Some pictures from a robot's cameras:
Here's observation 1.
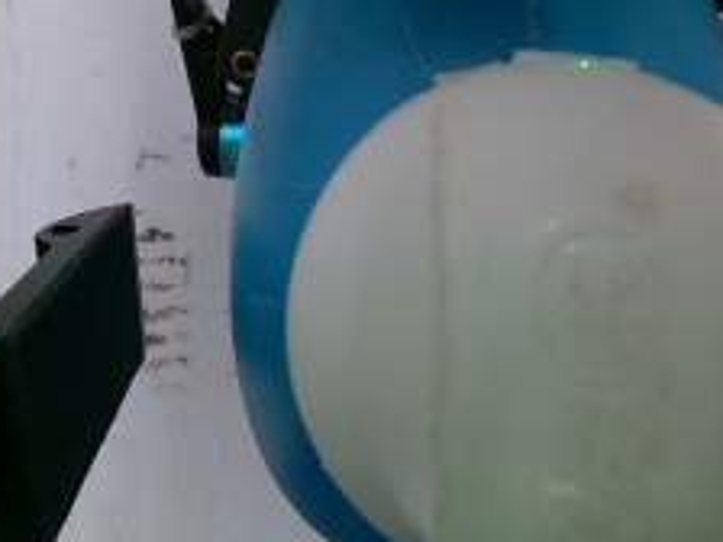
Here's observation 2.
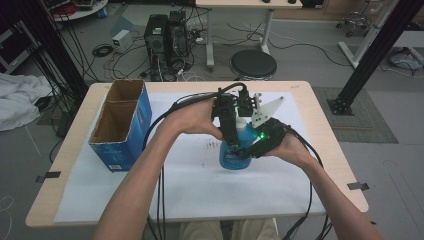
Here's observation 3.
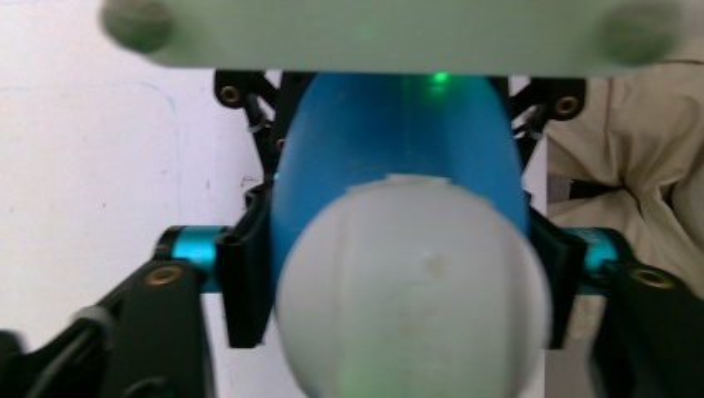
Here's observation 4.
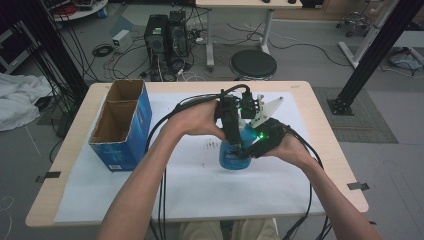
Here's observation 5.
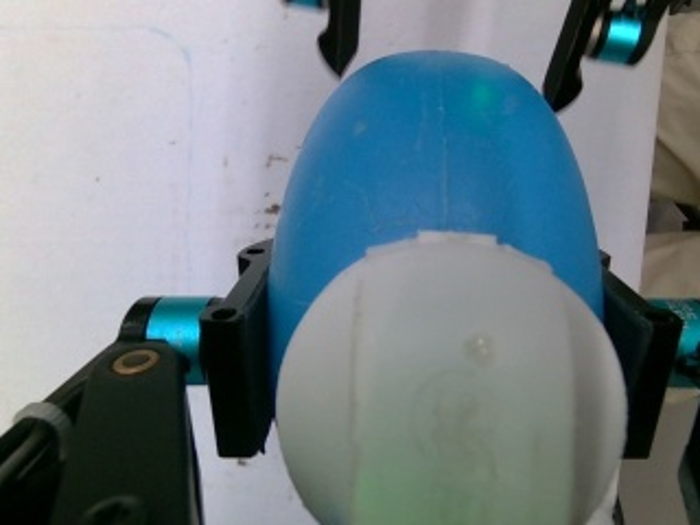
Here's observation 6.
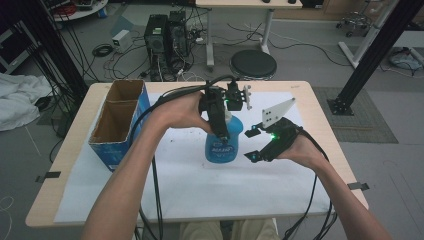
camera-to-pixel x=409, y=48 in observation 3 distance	4.9 cm.
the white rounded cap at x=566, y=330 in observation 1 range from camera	5.1 cm.
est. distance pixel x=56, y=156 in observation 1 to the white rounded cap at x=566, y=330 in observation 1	28.9 cm.
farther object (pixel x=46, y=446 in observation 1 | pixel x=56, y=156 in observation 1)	Pixel x=56, y=156 in observation 1.
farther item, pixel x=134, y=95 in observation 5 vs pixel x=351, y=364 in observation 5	Pixel x=134, y=95 in observation 5.
